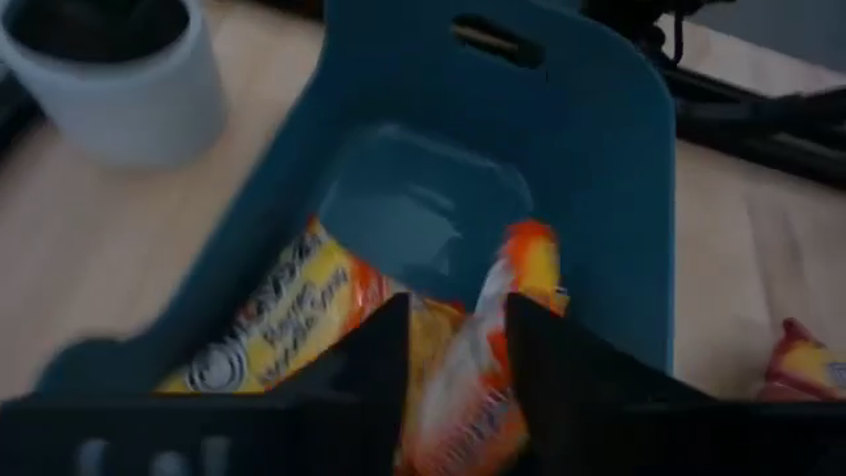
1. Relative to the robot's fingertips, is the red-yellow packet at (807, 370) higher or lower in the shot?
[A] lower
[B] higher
[A] lower
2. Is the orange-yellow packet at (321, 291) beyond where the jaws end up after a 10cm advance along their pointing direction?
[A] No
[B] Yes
[A] No
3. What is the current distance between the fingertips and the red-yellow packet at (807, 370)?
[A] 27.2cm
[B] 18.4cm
[A] 27.2cm
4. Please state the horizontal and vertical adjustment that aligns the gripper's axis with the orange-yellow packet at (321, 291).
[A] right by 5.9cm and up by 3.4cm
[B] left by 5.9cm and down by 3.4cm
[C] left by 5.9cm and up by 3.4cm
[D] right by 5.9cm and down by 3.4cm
[B] left by 5.9cm and down by 3.4cm
